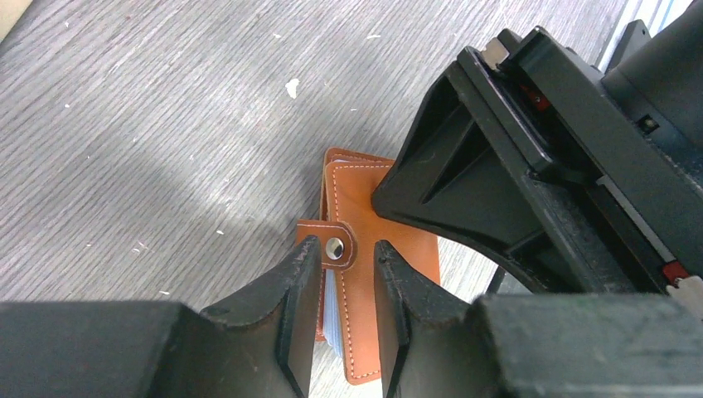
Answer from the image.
Say the depth of the surface at (x=409, y=27). Tell me briefly. Answer: Around 22.9 cm.
Tell me if the surface at (x=676, y=172) is beyond 5 cm from the camera. Reply YES or NO. Answer: YES
Estimate the distance between the camera and the surface at (x=39, y=149). Tell me briefly. Answer: Looks like 13.6 cm.
Say whether the surface at (x=589, y=211) sits closer to the lens than the surface at (x=111, y=106) does. Reply YES or NO. Answer: YES
Would you say the surface at (x=535, y=285) is behind the surface at (x=153, y=124), depth-wise, from the camera's view? Reply YES or NO. Answer: NO
The surface at (x=111, y=106) and the surface at (x=676, y=172): distance? Tell me briefly. Answer: Straight line: 18.8 cm.
